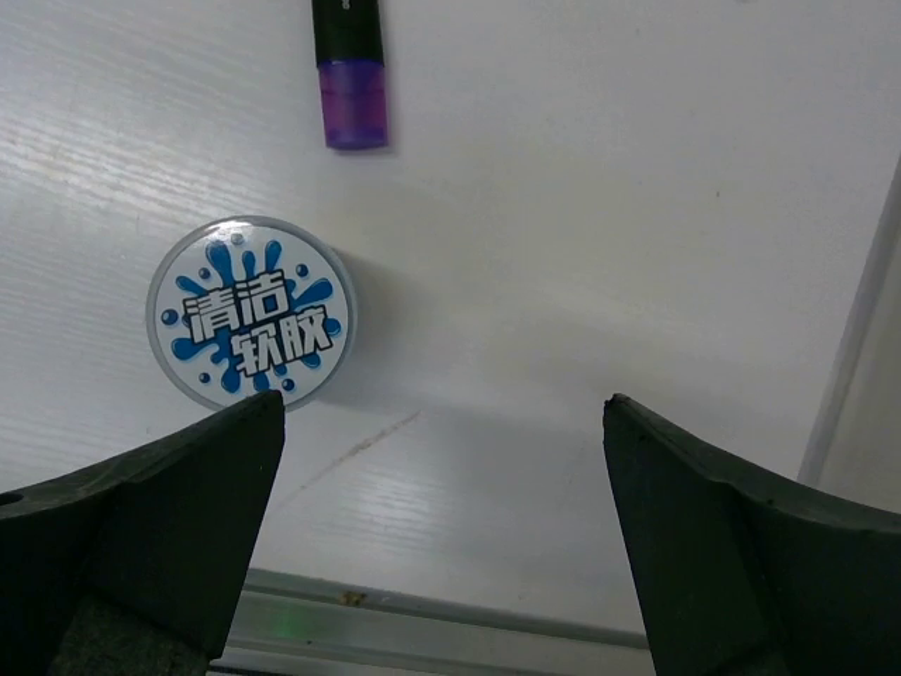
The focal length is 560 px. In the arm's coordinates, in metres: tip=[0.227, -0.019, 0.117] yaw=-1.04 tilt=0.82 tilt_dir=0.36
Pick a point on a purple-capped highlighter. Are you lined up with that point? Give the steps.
Purple-capped highlighter: pixel (345, 24)
Spot straight below the gripper: (410, 361)
Error right in the image ≈ -0.028 m
Error up in the image ≈ 0.138 m
Image right, in the arm's axes = (cos(yaw), sin(yaw)) = (cos(-1.04), sin(-1.04)) = (0.506, -0.862)
Image up, in the arm's axes = (-sin(yaw), cos(yaw)) = (0.862, 0.506)
Move = error right × image right + error up × image up = -0.028 × (0.506, -0.862) + 0.138 × (0.862, 0.506) = (0.105, 0.094) m
New position = tip + move = (0.227, -0.019) + (0.105, 0.094) = (0.332, 0.075) m
Length of the move = √(0.105² + 0.094²) = 0.141 m
Lined up (within 0.02 m)? 0.141 ≥ 0.02, so no
